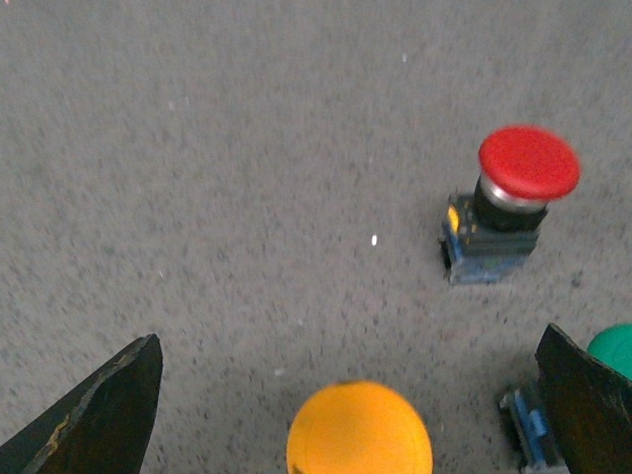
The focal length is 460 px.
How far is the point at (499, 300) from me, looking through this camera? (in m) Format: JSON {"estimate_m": 0.224}
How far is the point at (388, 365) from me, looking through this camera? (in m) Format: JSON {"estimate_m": 0.203}
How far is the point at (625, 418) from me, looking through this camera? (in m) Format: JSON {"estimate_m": 0.076}
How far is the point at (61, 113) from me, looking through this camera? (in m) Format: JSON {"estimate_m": 0.308}
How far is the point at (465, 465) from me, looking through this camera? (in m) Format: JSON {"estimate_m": 0.179}
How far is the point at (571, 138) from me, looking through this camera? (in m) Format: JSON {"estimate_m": 0.296}
